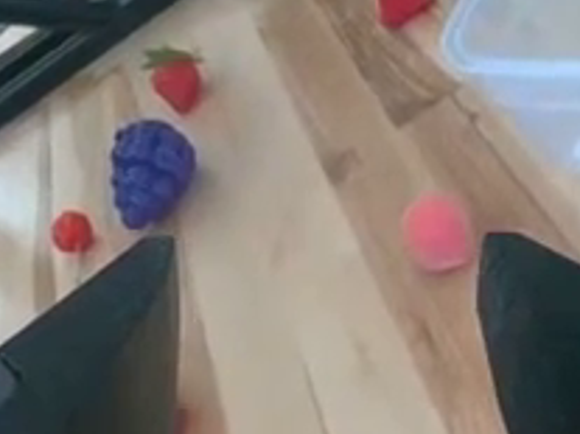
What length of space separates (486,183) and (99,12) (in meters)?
0.396

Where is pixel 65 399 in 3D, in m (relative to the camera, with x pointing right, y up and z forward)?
(-0.016, -0.013, 0.067)

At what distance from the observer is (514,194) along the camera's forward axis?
0.401 metres

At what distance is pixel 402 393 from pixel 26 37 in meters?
0.538

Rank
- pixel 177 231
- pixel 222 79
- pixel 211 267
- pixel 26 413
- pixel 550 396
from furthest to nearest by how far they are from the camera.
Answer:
pixel 222 79 → pixel 177 231 → pixel 211 267 → pixel 550 396 → pixel 26 413

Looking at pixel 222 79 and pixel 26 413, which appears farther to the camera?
pixel 222 79

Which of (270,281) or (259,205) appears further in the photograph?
(259,205)

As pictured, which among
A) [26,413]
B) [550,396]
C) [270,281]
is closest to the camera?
[26,413]

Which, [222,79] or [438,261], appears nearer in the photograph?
[438,261]

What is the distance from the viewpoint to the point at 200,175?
1.768ft

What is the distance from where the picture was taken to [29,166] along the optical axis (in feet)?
2.177

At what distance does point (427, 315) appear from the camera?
38.7cm

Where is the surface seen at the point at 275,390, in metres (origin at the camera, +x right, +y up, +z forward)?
(-0.007, -0.074, 0.407)

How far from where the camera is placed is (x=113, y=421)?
7.5 centimetres

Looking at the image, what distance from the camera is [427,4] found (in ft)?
1.700

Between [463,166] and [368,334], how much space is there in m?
0.092

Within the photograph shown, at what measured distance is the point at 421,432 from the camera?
0.356 meters

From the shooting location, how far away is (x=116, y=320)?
82 millimetres

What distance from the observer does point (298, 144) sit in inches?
19.89

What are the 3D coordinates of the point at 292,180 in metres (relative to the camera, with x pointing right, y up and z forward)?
(0.001, 0.020, 0.489)

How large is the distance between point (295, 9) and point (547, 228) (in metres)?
0.276

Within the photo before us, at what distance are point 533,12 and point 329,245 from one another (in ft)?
0.477

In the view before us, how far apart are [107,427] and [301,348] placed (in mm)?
344
